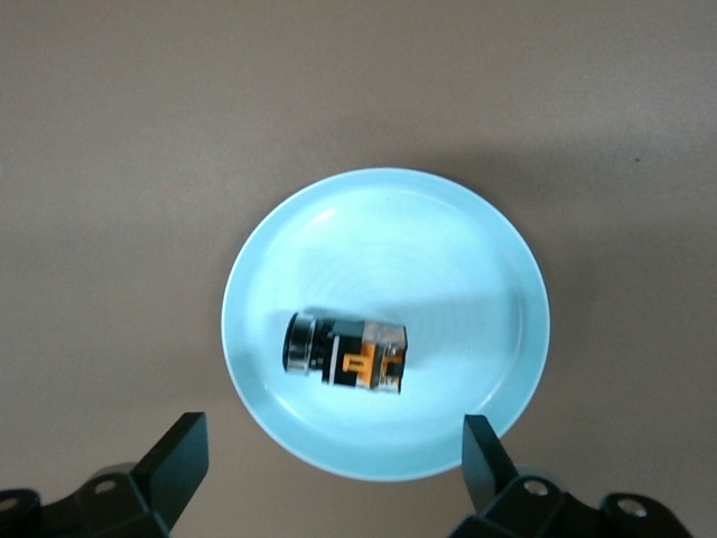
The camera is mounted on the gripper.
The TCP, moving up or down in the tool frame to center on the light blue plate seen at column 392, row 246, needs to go 7.0 cm up.
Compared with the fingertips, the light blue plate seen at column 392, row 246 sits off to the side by 2.8 cm right.
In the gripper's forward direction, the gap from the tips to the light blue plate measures 9.1 cm.
